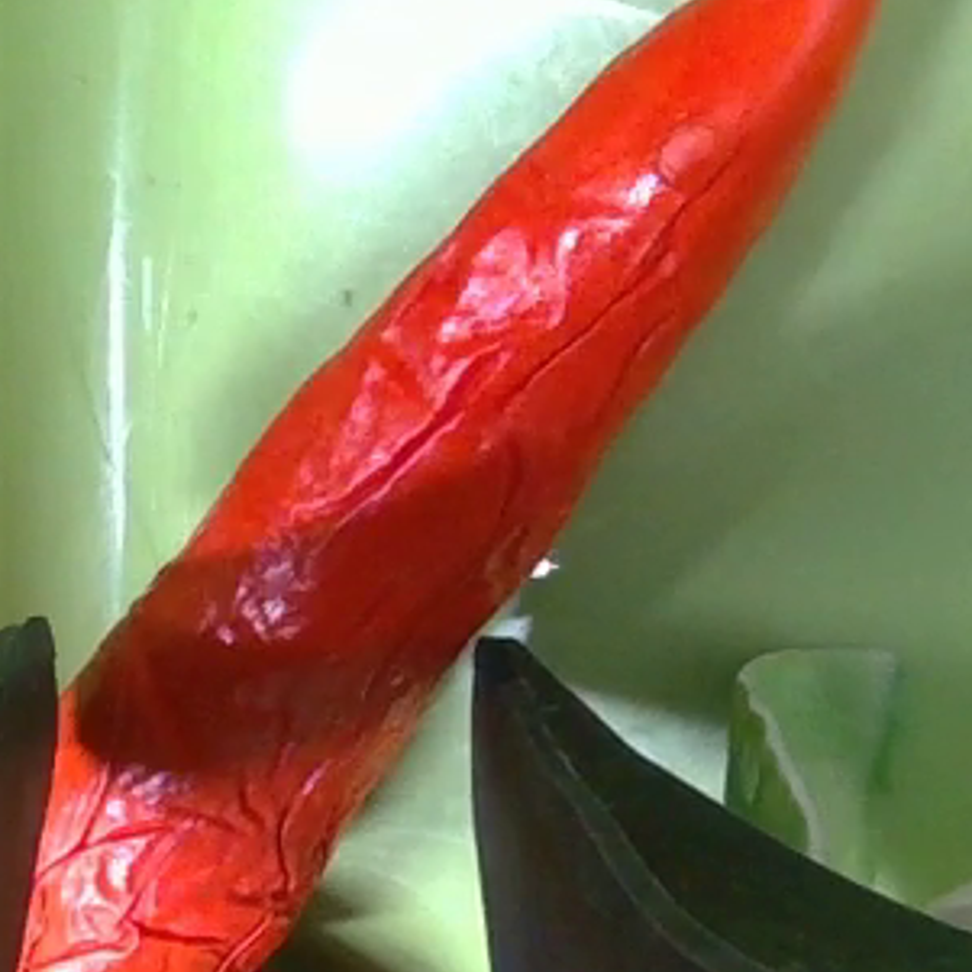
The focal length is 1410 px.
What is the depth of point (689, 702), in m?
0.144
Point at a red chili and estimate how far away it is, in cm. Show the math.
Pixel: (263, 676)
Endpoints: (299, 391), (540, 554)
Apparent span = sqrt((540 - 299)^2 + (554 - 391)^2) = 291 px
Physical span ≈ 2.6 cm
Depth = focal length * physical span / apparent span = 1410 * 2.6 / 291 = 12.6 cm
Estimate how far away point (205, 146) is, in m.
0.147
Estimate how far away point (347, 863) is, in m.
0.174
